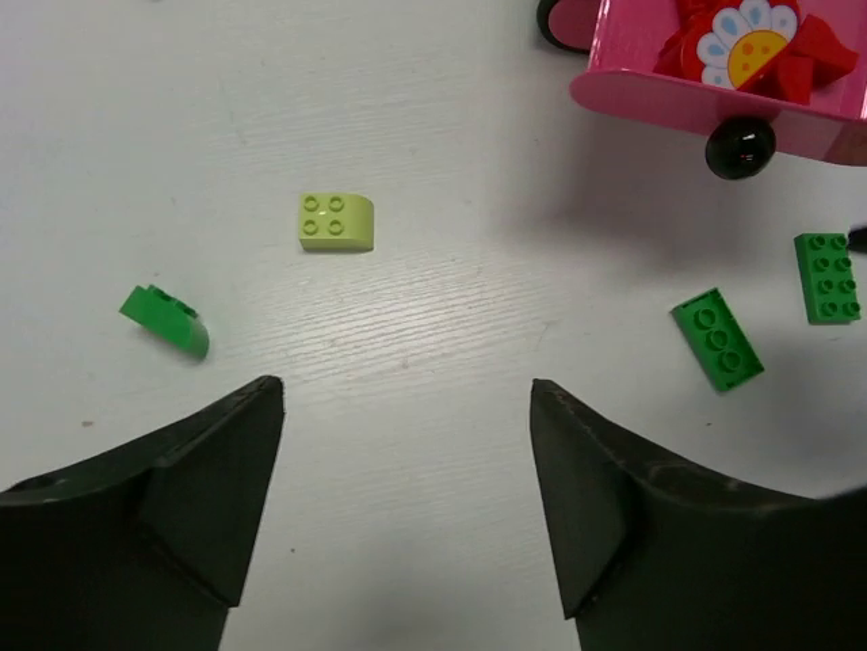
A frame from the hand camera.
The jaws are nearer to one of the lime-yellow studded block @ (335, 223) and the small green brick @ (721, 346), namely the lime-yellow studded block.
